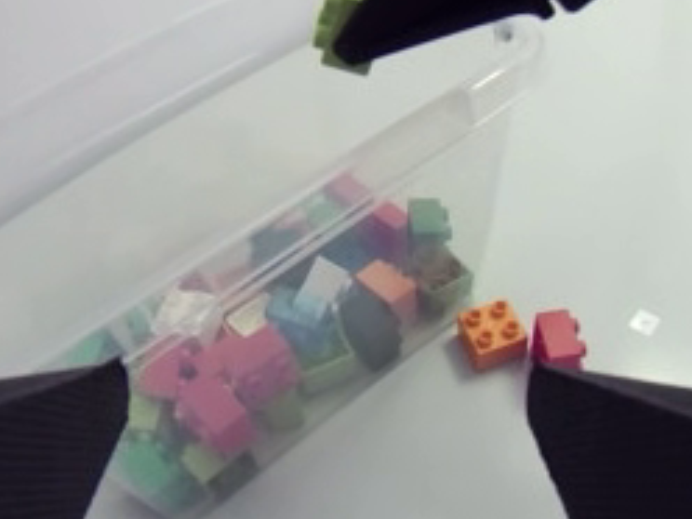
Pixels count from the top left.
I want to know how far the point at (626, 352) is from the camera. [centimetres] A rough figure will do.

about 35 cm

how far away is the point at (246, 188) from the camera in this shot
[centimetres] A rough figure will do.

about 41 cm

If you measured from the camera, how much farther would the point at (542, 113) be than the point at (1, 478) (centimetres)? A rough figure will do.

about 46 cm

